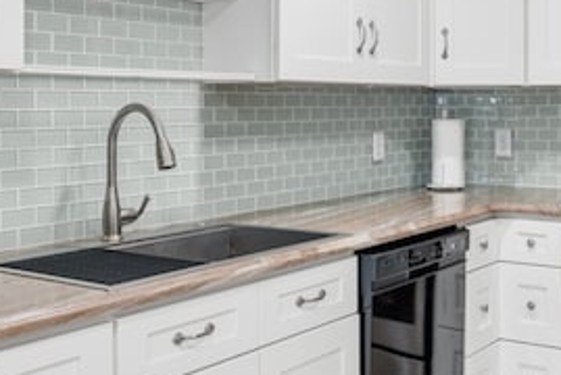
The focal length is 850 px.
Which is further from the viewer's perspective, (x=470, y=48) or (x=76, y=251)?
(x=470, y=48)

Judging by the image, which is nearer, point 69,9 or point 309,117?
point 69,9

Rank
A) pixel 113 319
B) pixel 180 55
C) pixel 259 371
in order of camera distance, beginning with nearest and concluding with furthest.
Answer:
pixel 113 319 < pixel 259 371 < pixel 180 55

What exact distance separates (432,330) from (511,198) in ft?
2.62

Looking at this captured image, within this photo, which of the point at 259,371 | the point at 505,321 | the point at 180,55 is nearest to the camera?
the point at 259,371

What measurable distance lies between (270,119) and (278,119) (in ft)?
0.15

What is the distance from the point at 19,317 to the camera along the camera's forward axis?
5.25 feet

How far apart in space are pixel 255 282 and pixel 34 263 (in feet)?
1.76

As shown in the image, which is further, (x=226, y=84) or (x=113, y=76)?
(x=226, y=84)

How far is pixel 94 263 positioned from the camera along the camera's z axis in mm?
2191

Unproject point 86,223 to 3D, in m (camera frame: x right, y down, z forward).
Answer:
(-0.53, 0.10, 2.48)

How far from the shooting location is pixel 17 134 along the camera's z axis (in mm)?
2297

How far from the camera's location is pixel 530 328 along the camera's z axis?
124 inches

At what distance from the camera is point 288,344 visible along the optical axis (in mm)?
2220

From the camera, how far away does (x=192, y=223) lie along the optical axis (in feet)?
9.01

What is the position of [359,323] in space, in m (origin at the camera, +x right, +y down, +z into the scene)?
(0.23, 0.39, 2.47)

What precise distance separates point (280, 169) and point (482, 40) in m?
1.00

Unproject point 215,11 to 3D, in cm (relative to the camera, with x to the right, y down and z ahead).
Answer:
(-21, -57, 276)

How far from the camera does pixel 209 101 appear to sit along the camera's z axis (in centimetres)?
282

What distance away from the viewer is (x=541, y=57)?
3314mm

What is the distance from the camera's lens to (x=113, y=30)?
2.51m

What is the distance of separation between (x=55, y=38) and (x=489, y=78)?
1761 mm

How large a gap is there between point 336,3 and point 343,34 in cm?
11
